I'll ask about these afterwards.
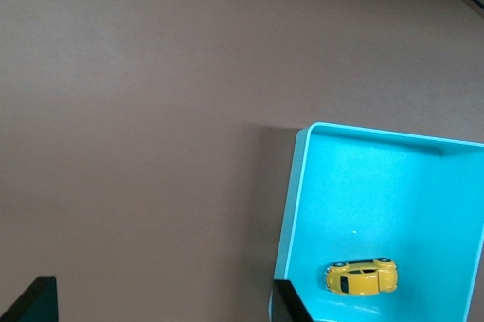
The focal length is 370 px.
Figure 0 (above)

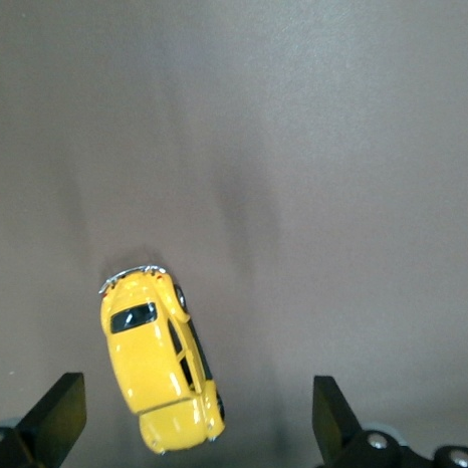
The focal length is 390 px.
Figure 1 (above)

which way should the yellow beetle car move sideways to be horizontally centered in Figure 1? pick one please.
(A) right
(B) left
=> (A)
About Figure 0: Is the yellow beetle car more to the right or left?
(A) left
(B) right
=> (B)
